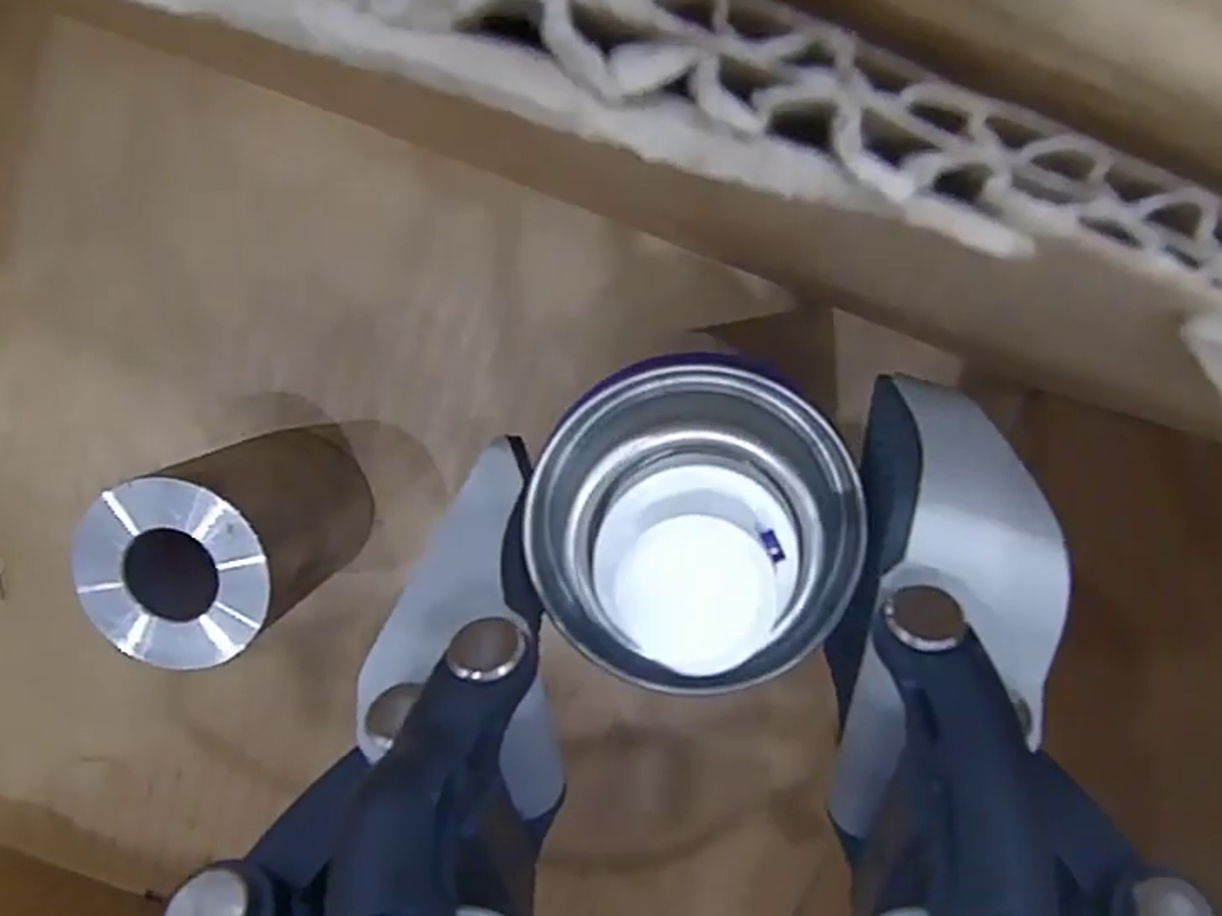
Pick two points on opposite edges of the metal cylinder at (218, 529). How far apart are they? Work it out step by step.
Physical size: about 3.6 cm
Endpoints: (194, 457), (256, 638)
Apparent size = sqrt((256 - 194)^2 + (638 - 457)^2) = 191 px
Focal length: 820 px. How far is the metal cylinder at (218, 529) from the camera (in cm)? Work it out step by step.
Distance = focal length * physical size / apparent size = 820 * 3.6 / 191 = 15.5 cm
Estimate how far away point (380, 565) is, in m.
0.200
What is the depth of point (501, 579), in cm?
9.7
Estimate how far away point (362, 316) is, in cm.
18.9
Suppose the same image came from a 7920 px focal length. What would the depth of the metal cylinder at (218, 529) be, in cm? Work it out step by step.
Distance = focal length * physical size / apparent size = 7920 * 3.6 / 191 = 149.3 cm
